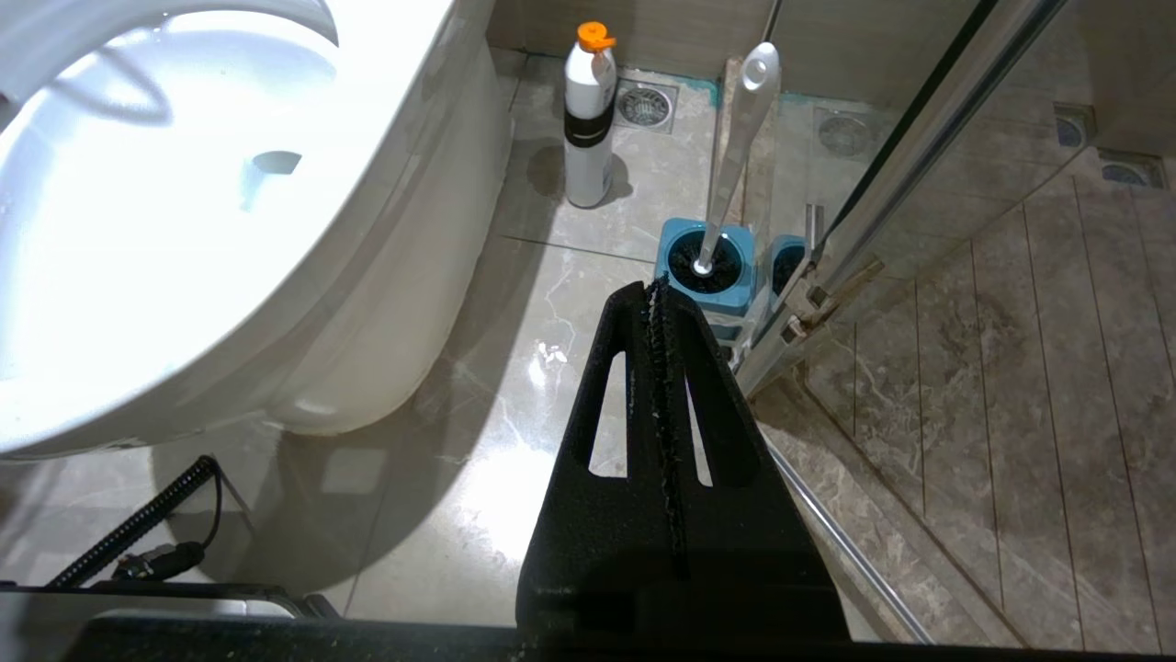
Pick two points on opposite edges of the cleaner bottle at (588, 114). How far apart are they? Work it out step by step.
Actual size ≈ 5.9 cm
Edge pixels: (565, 114), (613, 115)
Apparent size = √((613 − 565)² + (115 − 114)²) = 48 px
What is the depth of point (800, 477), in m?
0.65
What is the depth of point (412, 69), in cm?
41.8
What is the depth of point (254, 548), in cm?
66.3
